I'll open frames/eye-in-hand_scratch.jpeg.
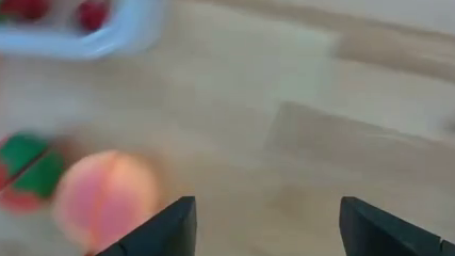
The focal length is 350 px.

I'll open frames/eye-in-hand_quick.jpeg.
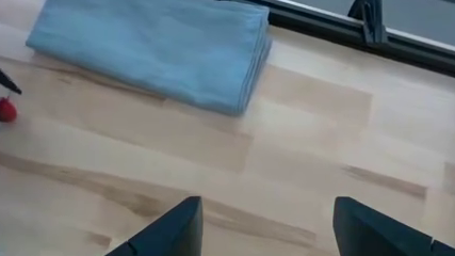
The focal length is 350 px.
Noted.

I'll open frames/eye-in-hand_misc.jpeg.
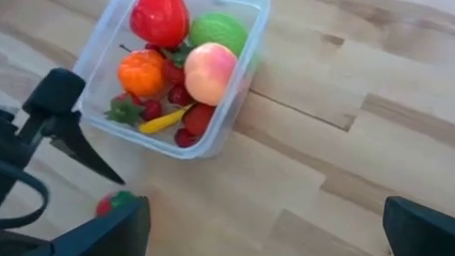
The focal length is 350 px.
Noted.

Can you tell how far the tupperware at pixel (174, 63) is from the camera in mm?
361 millimeters.

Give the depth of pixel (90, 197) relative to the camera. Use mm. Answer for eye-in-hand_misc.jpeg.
373 millimeters.

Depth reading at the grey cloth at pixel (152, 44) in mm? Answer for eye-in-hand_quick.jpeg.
390 millimeters.

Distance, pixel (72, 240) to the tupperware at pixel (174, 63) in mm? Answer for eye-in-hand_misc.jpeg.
302 millimeters.

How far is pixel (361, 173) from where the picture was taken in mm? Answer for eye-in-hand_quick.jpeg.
342 millimeters.

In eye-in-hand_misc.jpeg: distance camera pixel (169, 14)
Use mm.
345 millimeters.

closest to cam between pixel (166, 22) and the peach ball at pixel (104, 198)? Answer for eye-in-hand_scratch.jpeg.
The peach ball at pixel (104, 198).

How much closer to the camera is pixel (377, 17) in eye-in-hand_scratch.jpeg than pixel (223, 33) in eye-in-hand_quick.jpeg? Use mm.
198 millimeters.

